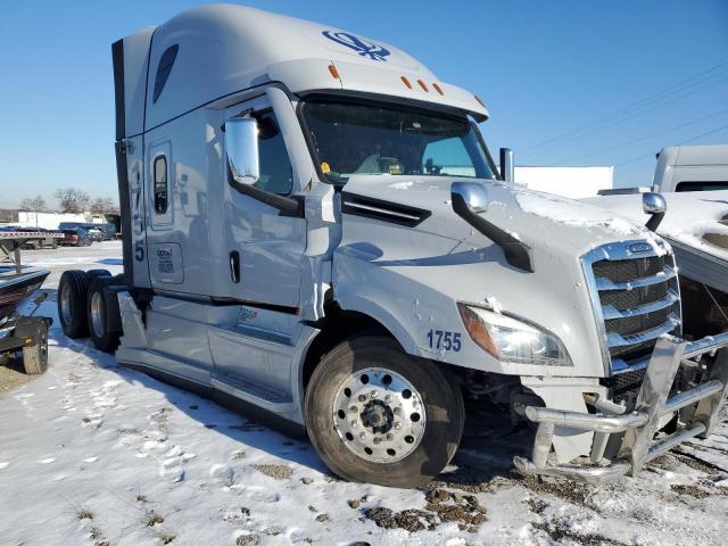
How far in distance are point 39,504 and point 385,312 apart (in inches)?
90.4

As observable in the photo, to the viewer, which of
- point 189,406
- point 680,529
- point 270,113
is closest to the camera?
point 680,529

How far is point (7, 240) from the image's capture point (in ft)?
22.8

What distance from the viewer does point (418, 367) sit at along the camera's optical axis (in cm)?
333

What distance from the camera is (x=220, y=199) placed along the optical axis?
485cm

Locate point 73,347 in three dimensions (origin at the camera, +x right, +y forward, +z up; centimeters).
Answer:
(-401, 784, -103)

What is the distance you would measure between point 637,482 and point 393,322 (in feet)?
6.29

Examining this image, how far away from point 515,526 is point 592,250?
1.55 metres

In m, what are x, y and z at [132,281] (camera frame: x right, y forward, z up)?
(-2.68, 6.57, -0.10)

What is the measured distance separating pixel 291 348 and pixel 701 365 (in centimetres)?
270

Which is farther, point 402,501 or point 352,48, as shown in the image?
point 352,48

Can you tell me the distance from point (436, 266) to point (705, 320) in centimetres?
309

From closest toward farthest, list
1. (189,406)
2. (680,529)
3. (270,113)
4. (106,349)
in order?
(680,529)
(270,113)
(189,406)
(106,349)

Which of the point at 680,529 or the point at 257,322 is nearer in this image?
the point at 680,529

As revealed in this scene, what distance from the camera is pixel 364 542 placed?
115 inches

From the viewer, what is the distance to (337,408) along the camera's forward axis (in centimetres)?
362

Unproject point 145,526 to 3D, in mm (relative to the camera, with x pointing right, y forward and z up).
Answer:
(-1194, 3100, -1380)

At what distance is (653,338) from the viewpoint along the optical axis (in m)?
3.42

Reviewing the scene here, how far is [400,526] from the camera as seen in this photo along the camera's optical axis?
3066mm

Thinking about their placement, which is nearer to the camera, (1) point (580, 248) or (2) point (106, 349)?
(1) point (580, 248)

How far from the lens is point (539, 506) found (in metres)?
3.31

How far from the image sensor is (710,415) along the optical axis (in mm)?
3537

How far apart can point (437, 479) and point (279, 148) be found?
256cm
